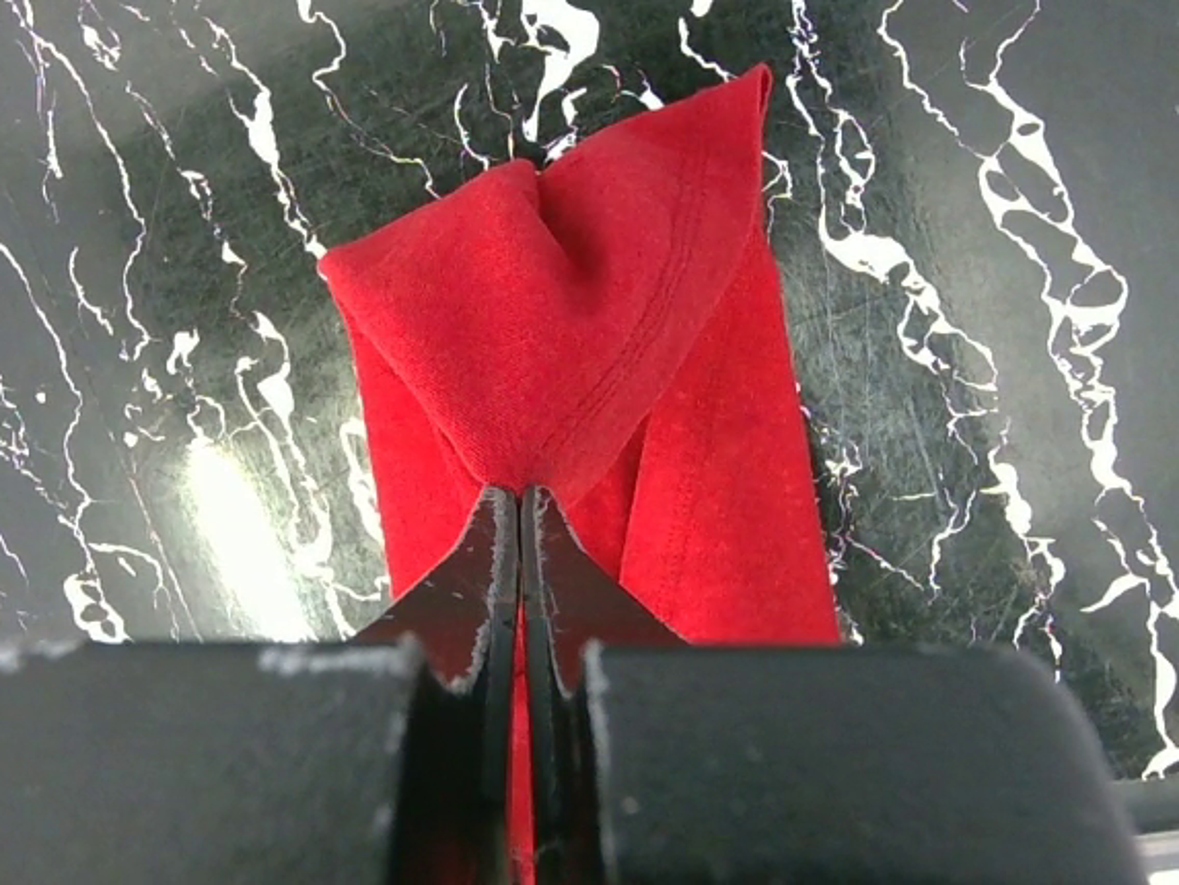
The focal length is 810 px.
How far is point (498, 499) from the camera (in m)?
0.134
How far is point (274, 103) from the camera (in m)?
0.321
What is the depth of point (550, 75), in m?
0.298
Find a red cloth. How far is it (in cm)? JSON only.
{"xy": [568, 328], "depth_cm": 20.5}
